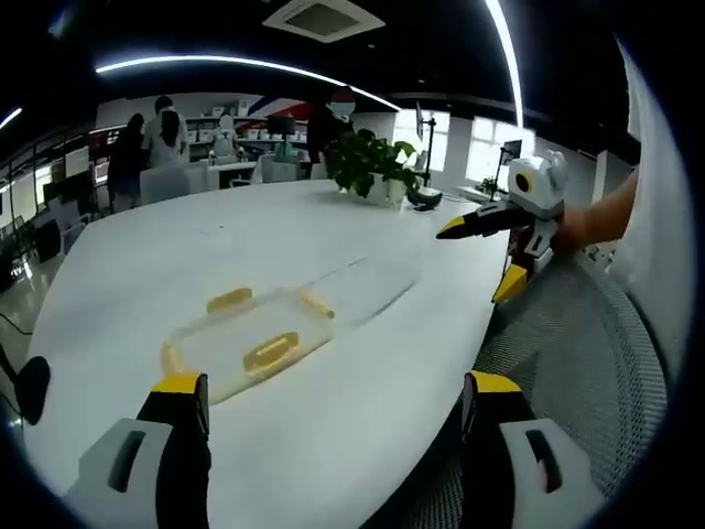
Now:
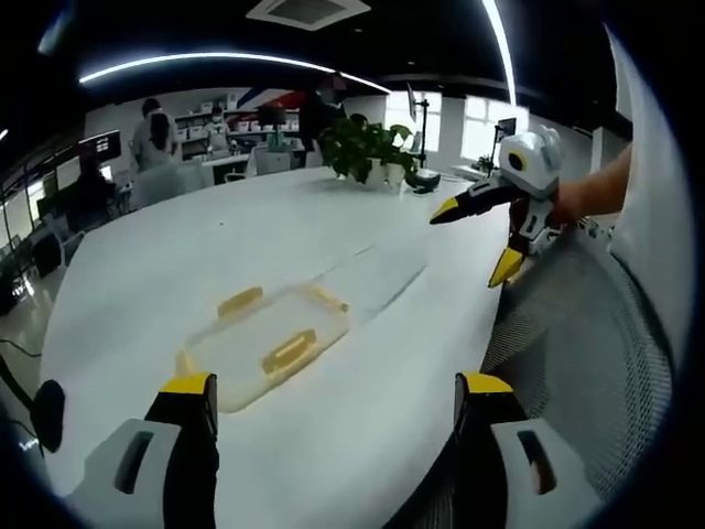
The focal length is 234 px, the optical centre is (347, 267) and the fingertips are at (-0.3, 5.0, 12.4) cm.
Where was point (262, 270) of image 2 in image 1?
[256, 272]
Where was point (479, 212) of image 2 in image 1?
[486, 233]
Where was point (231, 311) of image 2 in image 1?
[220, 309]
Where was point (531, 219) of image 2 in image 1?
[536, 238]
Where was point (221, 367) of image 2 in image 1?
[205, 361]
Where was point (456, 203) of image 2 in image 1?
[463, 221]
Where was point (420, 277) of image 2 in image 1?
[410, 291]
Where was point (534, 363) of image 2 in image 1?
[522, 382]
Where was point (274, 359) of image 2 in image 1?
[255, 357]
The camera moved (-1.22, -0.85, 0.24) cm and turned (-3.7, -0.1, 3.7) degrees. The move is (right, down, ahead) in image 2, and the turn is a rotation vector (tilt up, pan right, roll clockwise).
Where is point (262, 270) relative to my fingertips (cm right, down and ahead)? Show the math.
Same point in image 1: (256, 272)
Lens distortion: small
With the camera's turn undone = (256, 272) rotated by (3.7, 0.1, -3.7) degrees = (257, 263)
Disparity in y = 263 - 270 = -7 px, too small to triangulate
Depth by eye ~ 35.1 cm
Right of the camera ~ -13.3 cm
Down from the camera ~ 0.5 cm
From the fingertips = (right, down, depth) - fingertips = (-13.3, 0.5, 35.1) - (-0.3, 5.0, 12.4) = (-13.0, -4.5, 22.7) cm
Between the fingers? no
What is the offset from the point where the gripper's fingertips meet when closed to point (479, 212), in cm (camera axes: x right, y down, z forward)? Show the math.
Same point in image 1: (486, 233)
Lens distortion: too large to triangulate
Depth by eye ~ 27.5 cm
Right of the camera ~ 18.0 cm
Down from the camera ~ -7.5 cm
From the fingertips = (right, down, depth) - fingertips = (18.0, -7.5, 27.5) - (-0.3, 5.0, 12.4) = (18.3, -12.5, 15.1) cm
Between the fingers? no
